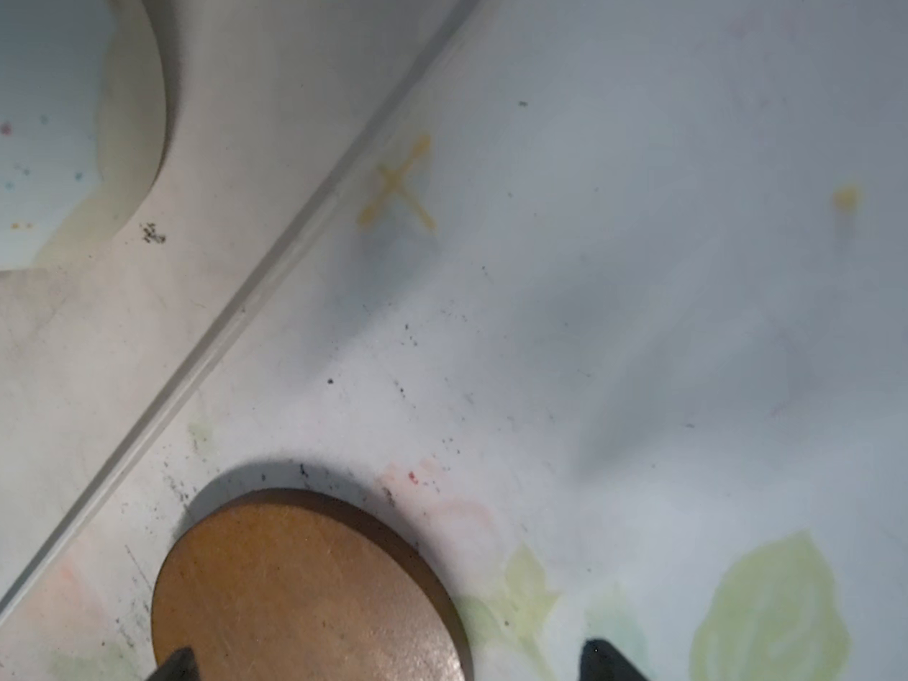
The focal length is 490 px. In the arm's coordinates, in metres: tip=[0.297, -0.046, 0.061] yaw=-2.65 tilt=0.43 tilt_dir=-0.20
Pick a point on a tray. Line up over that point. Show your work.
Tray: pixel (40, 402)
Going straight down, the gripper lands at: (436, 542)
Error right in the image ~ -0.142 m
Error up in the image ~ 0.031 m
Image right, in the arm's axes = (cos(yaw), sin(yaw)) = (cos(-2.65), sin(-2.65)) = (-0.882, -0.472)
Image up, in the arm's axes = (-sin(yaw), cos(yaw)) = (0.472, -0.882)
Move = error right * image right + error up * image up = -0.142 * (-0.882, -0.472) + 0.031 * (0.472, -0.882) = (0.140, 0.040) m
New position = tip + move = (0.297, -0.046) + (0.140, 0.040) = (0.437, -0.006) m
Distance to move = sqrt(0.140**2 + 0.040**2) = 0.146 m
Lined up before moving (within 0.02 m)? 0.146 >= 0.02, so no
